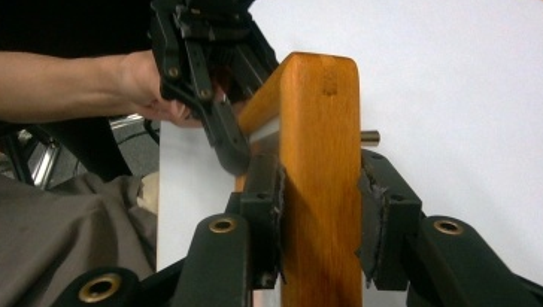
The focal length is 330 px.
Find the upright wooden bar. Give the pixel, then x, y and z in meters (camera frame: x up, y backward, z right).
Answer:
(319, 116), at (0.010, -0.089, 0.013)

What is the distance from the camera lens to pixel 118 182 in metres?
0.419

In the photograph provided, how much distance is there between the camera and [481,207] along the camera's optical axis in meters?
0.246

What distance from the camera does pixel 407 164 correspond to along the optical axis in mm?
286

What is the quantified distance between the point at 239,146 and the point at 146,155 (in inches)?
46.31

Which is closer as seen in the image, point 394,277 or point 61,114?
point 394,277

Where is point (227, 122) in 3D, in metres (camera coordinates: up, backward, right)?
(0.017, -0.182, -0.024)

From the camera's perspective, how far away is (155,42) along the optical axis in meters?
0.210

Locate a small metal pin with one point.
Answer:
(370, 137)

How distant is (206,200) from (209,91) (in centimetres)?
14.2

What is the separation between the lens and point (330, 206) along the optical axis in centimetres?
8.7

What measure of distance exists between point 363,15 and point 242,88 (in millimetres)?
309

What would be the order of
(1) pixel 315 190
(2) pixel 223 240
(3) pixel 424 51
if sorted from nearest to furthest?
(2) pixel 223 240
(1) pixel 315 190
(3) pixel 424 51

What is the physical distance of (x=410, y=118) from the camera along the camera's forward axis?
1.047 ft

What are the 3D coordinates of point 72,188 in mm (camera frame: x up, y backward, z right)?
(-46, -428, -258)

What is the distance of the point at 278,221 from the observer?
0.076 metres

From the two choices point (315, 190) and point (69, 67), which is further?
point (69, 67)

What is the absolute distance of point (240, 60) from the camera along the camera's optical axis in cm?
22.6
